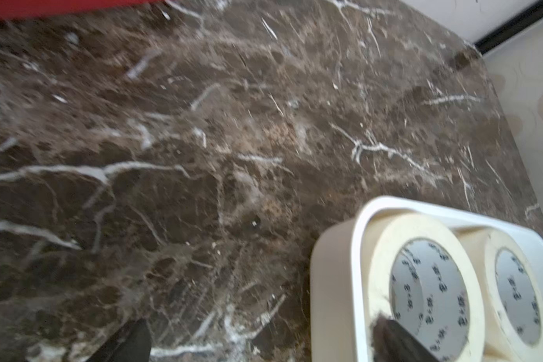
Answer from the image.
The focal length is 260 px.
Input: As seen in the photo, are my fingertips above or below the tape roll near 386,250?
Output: Below.
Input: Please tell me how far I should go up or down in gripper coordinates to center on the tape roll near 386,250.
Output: Down by 3.3 centimeters.
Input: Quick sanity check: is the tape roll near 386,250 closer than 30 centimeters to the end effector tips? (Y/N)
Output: Y.
